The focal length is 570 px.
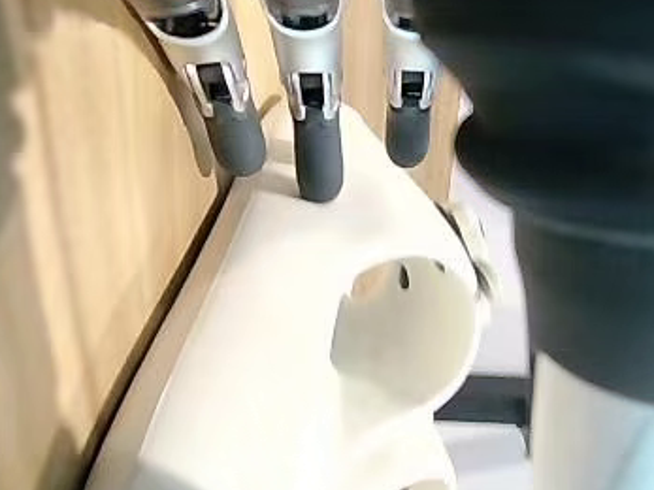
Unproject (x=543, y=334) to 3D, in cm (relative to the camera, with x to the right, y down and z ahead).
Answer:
(2.5, 1.0, 6.3)

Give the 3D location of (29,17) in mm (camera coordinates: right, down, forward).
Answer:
(-28, -21, 57)

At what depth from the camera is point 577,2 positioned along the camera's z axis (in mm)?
43

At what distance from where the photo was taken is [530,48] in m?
0.046

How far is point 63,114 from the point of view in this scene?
6.4cm

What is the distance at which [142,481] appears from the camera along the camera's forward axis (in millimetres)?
68

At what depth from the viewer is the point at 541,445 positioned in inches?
2.51

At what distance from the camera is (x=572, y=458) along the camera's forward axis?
0.057m

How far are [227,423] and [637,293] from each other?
63 mm

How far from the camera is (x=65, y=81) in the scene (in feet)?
0.209

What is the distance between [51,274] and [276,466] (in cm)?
4.6

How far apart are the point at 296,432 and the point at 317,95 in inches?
2.53

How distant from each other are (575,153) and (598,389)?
23mm

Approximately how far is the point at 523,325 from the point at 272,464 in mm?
262

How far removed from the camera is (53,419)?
6.4 cm

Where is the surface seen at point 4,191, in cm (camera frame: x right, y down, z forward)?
(-3.0, -0.5, 5.5)

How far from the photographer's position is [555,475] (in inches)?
2.33
